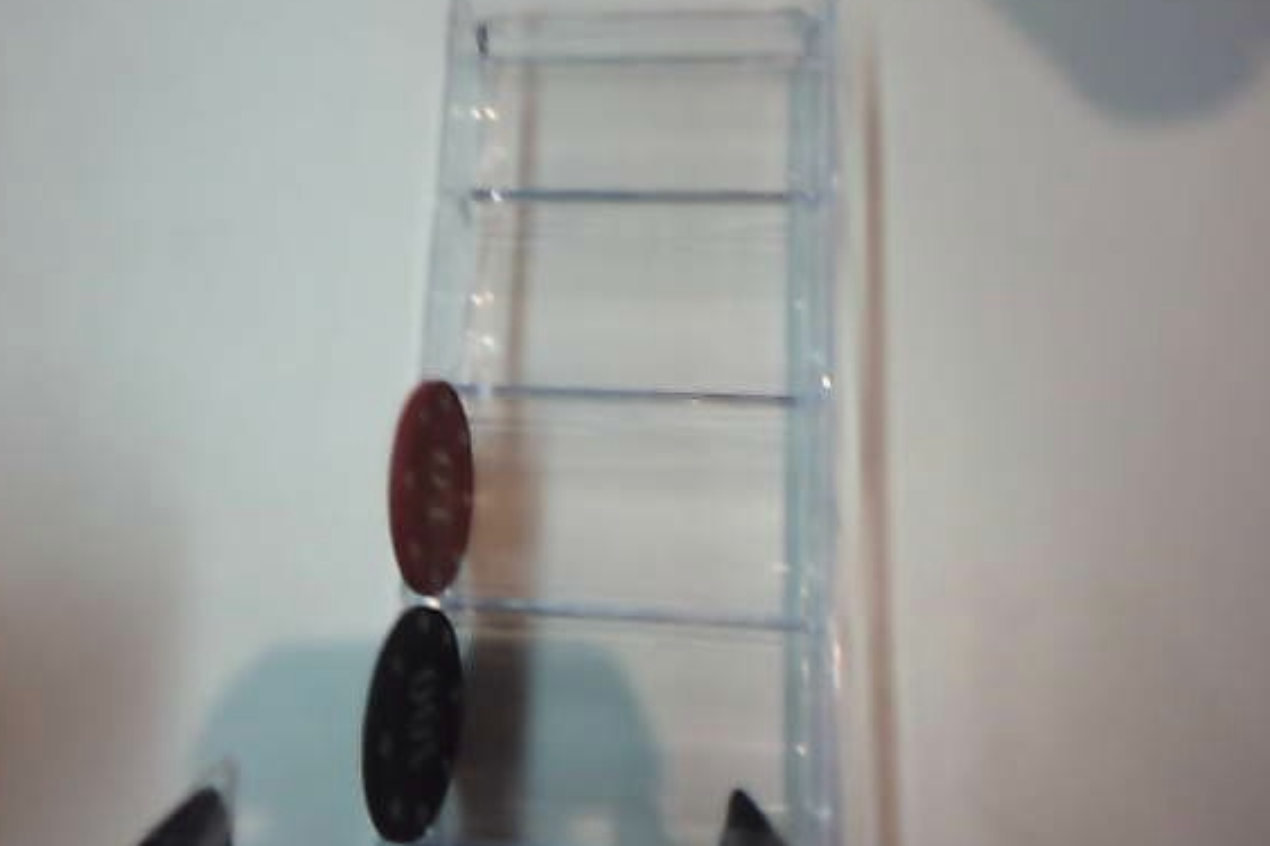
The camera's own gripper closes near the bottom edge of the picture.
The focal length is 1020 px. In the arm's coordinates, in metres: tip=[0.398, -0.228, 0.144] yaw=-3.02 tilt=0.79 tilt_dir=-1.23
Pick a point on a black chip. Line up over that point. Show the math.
Black chip: at (413, 720)
Going straight down, the gripper lands at: (630, 766)
Gap right in the picture ≈ -0.032 m
Gap up in the picture ≈ 0.008 m
Picture right, in the arm's axes = (cos(yaw), sin(yaw)) = (cos(-3.02), sin(-3.02)) = (-0.993, -0.121)
Picture up, in the arm's axes = (-sin(yaw), cos(yaw)) = (0.121, -0.993)
Move = gap right × picture right + gap up × picture up = -0.032 × (-0.993, -0.121) + 0.008 × (0.121, -0.993) = (0.033, -0.004) m
Target = tip + move = (0.398, -0.228) + (0.033, -0.004) = (0.431, -0.232) m
Distance to move = √(0.033² + (-0.004)²) = 0.033 m
Lined up already (within 0.02 m)? 0.033 ≥ 0.02, so no
